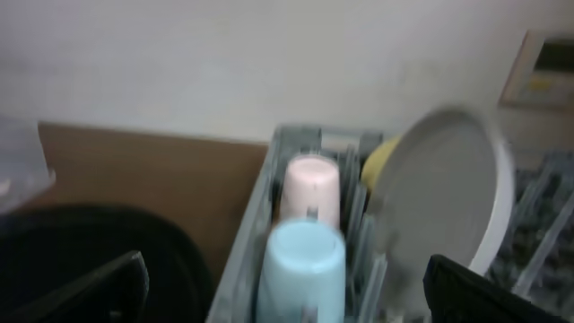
Say the move that gets the fingers lined up with the light-blue cup seen at x=301, y=281. (in mm) No need to be exact.
Answer:
12 mm to the right and 88 mm down should do it.
pointing line of jaws within 40 mm of the pink cup seen at x=309, y=197
Answer:
no
If the gripper moves 100 mm in the direction it points, is it still short of the pink cup seen at x=309, y=197, or not?
Answer:
yes
Along the viewing direction, how far away is the light-blue cup seen at x=301, y=281, in mm? No need to be exact.
Answer:
Close to 200 mm.
